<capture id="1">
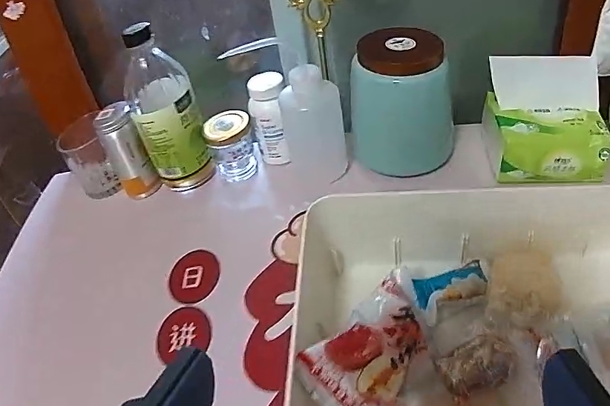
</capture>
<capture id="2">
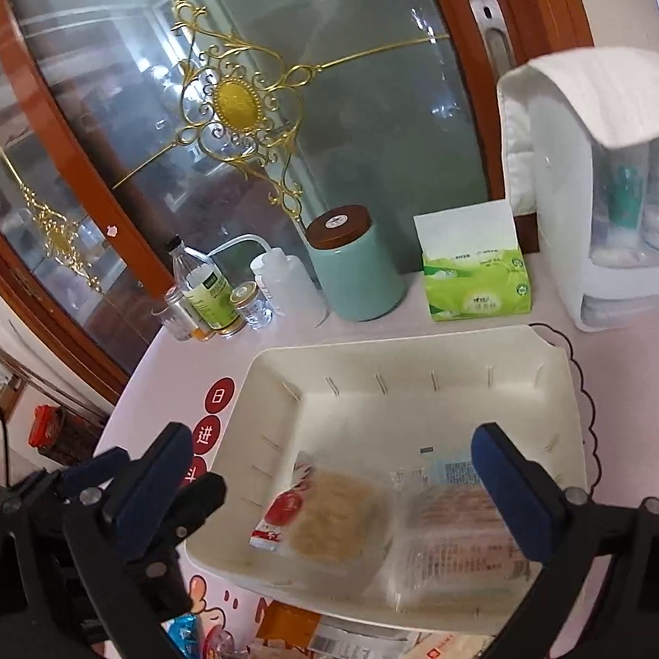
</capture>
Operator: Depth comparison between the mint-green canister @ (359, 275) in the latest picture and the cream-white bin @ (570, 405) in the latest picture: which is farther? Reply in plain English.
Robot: Seen from the camera, of the mint-green canister @ (359, 275) in the latest picture and the cream-white bin @ (570, 405) in the latest picture the further one is the mint-green canister.
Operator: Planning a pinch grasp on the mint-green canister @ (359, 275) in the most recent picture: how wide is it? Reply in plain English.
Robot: The real-world width of the mint-green canister @ (359, 275) in the most recent picture is close to 0.098 metres.
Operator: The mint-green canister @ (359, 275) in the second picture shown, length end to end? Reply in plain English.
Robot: The longest visible dimension of the mint-green canister @ (359, 275) in the second picture shown is 0.161 metres.
